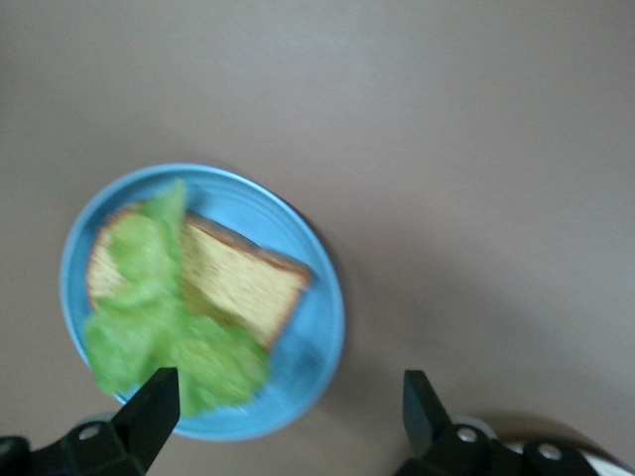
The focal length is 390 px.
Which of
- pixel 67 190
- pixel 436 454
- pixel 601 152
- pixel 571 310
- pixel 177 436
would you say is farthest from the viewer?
pixel 177 436

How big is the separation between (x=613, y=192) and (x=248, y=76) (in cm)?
23.3

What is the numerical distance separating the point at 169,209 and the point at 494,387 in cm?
24.7

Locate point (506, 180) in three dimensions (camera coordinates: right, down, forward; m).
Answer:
(0.114, -0.036, 0.233)

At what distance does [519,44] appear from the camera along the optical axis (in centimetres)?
21.7

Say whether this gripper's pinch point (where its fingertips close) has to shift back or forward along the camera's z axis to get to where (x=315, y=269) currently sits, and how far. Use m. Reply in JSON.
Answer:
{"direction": "forward", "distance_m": 0.090}

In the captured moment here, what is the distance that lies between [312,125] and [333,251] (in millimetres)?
83

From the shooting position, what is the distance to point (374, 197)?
246mm

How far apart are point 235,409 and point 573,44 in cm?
31.6

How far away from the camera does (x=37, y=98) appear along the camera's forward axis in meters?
0.267

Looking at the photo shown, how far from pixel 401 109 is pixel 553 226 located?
118 millimetres

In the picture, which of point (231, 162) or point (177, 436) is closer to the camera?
point (231, 162)

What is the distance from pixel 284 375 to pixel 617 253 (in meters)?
0.230

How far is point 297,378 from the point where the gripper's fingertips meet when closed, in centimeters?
11.5

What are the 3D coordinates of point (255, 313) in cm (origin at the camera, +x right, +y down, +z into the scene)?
(-4.2, 4.8, 24.9)

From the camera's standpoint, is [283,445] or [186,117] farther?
[283,445]

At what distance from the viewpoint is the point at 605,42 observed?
0.691 feet

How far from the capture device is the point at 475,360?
259mm

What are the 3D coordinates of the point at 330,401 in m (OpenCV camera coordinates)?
(0.008, 0.119, 0.282)

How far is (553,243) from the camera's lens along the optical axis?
0.776ft

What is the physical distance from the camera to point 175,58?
9.70 inches

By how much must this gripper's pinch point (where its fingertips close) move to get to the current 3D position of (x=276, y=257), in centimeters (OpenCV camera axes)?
(-1.8, -4.8, 8.7)

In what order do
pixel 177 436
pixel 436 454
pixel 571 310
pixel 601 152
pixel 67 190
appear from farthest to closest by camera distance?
pixel 177 436 → pixel 67 190 → pixel 571 310 → pixel 601 152 → pixel 436 454

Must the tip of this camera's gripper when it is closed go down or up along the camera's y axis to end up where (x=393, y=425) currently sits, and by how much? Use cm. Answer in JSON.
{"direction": "down", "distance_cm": 7.6}

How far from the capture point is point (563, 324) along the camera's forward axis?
246 millimetres

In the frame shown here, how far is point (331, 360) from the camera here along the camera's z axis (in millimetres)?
261
